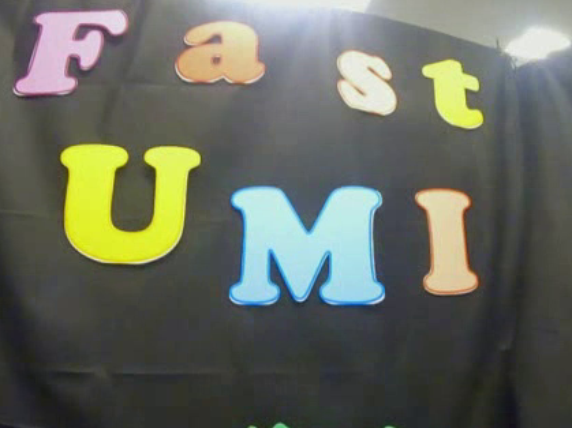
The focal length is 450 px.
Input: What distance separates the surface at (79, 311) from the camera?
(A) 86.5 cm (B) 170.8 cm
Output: A
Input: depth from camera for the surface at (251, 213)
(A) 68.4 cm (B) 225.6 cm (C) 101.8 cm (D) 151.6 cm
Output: C
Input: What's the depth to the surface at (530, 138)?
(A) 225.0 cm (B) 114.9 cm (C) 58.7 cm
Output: B
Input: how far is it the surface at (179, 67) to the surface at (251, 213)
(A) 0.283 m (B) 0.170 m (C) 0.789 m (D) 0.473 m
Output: D
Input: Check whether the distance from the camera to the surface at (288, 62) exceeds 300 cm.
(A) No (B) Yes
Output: A
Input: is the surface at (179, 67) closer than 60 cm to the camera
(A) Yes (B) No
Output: B
